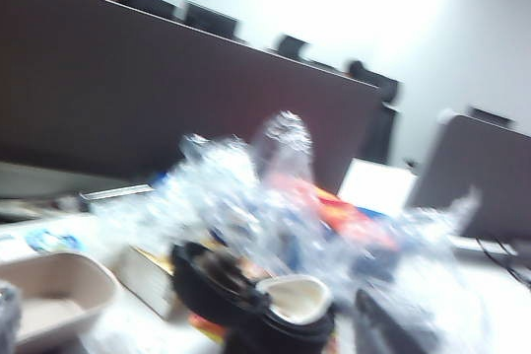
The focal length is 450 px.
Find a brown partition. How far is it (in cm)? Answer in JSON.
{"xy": [137, 87], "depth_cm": 77.6}
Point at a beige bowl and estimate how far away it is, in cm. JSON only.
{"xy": [58, 308], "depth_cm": 50.5}
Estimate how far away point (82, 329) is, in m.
0.450
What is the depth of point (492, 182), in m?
1.161
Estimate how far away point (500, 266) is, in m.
1.151
